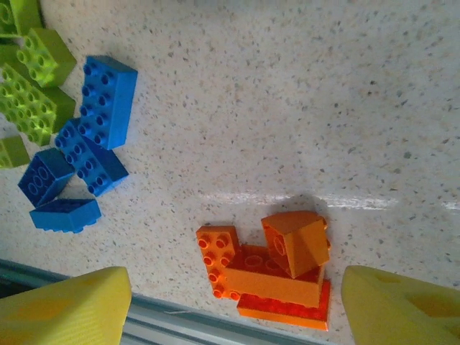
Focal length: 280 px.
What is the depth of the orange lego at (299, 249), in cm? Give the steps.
Real size ≈ 3.8 cm
Edges: (291, 212), (305, 271)
Size in the image = √((305 − 291)² + (271 − 212)²) = 61 px
Distance from the camera = focal length × real size / size in the image = 280 × 3.8 / 61 = 17.4 cm
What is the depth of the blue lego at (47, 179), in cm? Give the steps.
Real size ≈ 4.0 cm
Edges: (31, 160), (58, 193)
Size in the image = √((58 − 31)² + (193 − 160)²) = 43 px
Distance from the camera = focal length × real size / size in the image = 280 × 4.0 / 43 = 26.0 cm
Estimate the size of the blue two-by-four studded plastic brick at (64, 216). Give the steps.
Real size ≈ 7.0 cm
Edges: (31, 216), (100, 216)
Size in the image = 100 − 31 = 69 px
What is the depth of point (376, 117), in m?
0.154
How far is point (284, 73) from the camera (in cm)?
16.6
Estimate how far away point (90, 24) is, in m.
0.211
